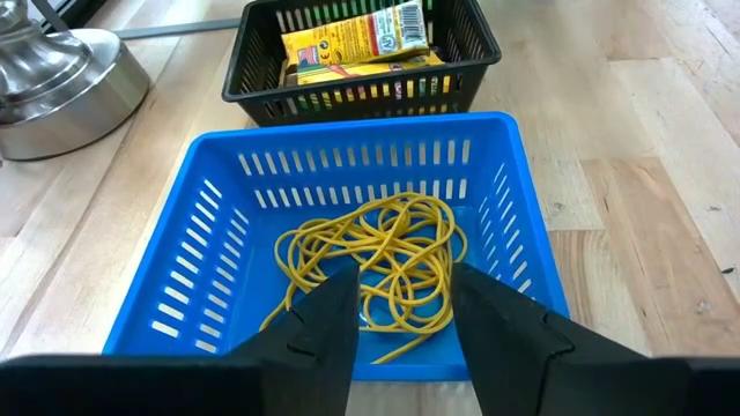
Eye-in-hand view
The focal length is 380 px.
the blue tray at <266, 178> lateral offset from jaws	3 inches left
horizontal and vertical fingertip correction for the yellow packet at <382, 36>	0 inches left, 3 inches up
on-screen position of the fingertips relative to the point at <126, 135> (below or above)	below
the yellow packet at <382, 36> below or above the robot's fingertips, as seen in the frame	above
